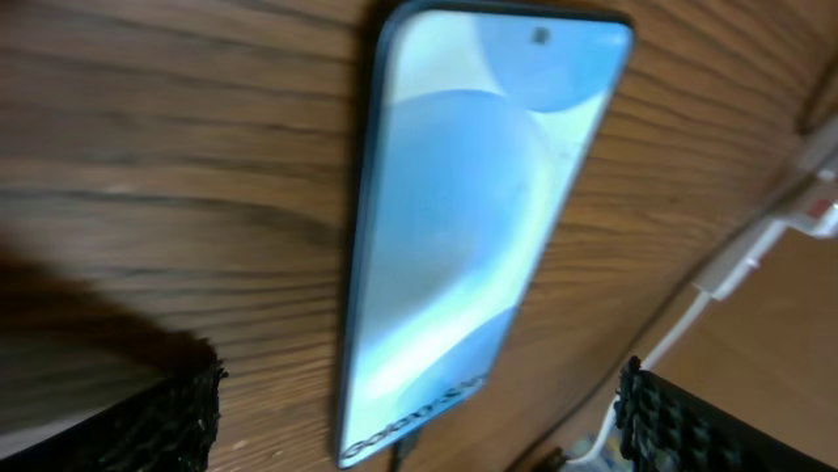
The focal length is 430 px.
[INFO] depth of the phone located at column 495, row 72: 8.6 centimetres
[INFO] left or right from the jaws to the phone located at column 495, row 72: right
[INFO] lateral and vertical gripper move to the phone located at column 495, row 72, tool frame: right 1.6 centimetres, up 6.4 centimetres
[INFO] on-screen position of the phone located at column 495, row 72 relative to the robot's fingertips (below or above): above
